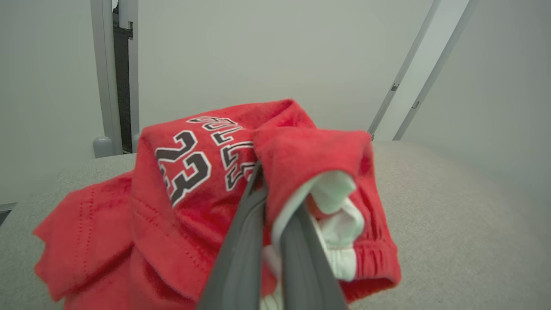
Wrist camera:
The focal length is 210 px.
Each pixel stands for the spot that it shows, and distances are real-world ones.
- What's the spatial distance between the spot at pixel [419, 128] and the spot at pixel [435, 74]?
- It's about 22.3 cm.
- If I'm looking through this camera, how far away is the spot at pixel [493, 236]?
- The depth is 29.8 cm.
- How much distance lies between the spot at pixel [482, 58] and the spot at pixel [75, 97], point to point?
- I get 116.8 cm.
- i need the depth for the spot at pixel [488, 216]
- Its depth is about 34.3 cm.
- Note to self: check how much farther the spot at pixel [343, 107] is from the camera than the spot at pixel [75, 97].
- By about 50.8 cm.
